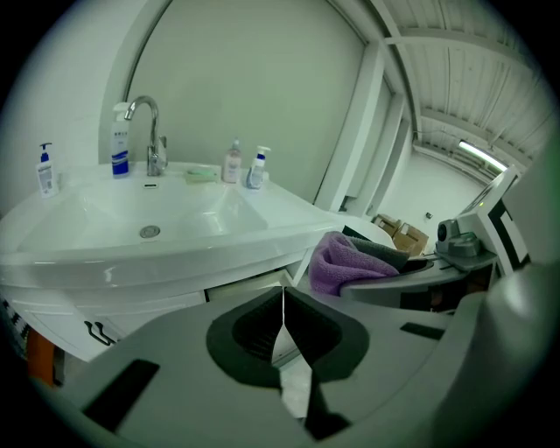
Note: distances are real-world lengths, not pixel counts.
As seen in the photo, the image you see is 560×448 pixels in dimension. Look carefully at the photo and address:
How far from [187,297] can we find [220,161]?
71.2 centimetres

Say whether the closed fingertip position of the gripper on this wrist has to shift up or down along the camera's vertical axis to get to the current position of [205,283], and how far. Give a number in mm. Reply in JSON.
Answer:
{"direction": "down", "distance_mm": 65}

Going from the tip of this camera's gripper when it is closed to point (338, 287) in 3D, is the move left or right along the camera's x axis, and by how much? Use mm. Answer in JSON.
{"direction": "right", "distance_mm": 45}

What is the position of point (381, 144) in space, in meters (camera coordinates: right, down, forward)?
(1.468, -1.154, 1.526)

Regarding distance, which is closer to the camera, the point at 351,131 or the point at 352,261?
the point at 352,261

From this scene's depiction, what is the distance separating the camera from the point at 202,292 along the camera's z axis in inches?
9.55

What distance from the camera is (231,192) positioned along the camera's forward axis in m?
0.47

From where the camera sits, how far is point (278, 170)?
94.9cm

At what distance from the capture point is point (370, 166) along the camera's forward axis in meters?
1.70

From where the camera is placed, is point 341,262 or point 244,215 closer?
point 341,262

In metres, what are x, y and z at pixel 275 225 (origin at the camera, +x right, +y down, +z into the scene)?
(-0.015, 0.007, 0.297)

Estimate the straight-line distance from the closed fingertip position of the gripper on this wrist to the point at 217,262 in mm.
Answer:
110

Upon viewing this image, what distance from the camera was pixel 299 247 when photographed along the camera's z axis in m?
0.26

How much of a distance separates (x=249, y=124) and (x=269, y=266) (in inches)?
30.56

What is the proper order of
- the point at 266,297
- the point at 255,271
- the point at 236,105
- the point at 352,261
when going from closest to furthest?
the point at 266,297 < the point at 352,261 < the point at 255,271 < the point at 236,105

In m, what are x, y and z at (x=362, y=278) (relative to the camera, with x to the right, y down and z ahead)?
(0.074, 0.052, 0.105)

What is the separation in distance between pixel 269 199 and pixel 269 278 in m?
0.26

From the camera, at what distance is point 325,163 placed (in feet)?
3.91

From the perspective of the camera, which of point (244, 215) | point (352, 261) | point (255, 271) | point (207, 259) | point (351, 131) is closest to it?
point (352, 261)

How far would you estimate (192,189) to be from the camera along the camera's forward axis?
40.3 centimetres

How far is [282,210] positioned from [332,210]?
1077 millimetres

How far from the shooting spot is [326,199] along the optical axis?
129.5 cm

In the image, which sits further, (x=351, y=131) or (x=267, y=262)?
(x=351, y=131)

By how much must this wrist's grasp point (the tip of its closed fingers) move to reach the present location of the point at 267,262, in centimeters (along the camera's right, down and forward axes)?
(-4.2, 4.1, 18.9)

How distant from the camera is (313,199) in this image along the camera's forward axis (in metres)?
1.39

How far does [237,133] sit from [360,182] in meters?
1.81

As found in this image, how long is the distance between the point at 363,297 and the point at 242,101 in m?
0.91
